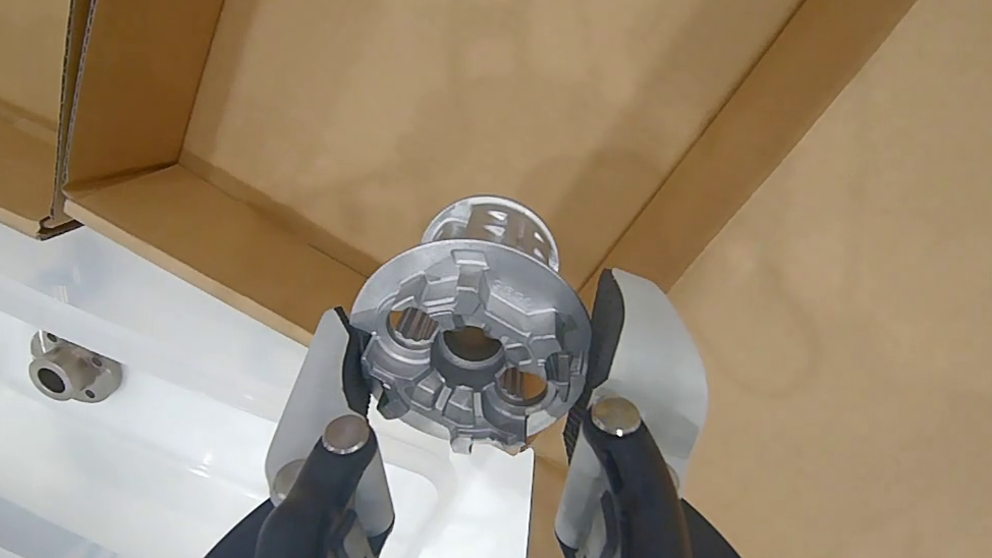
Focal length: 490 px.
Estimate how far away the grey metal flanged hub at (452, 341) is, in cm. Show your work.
Physical span ≈ 4.8 cm
Edge pixels: (370, 378), (571, 288)
Span in pixels = √((571 - 370)² + (378 - 288)²) = 220 px
Distance from the camera = focal length · physical span / span in pixels = 490 · 4.8 / 220 = 10.7 cm
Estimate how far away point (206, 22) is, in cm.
19.0
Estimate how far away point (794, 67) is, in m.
0.17
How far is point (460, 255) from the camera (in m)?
0.10
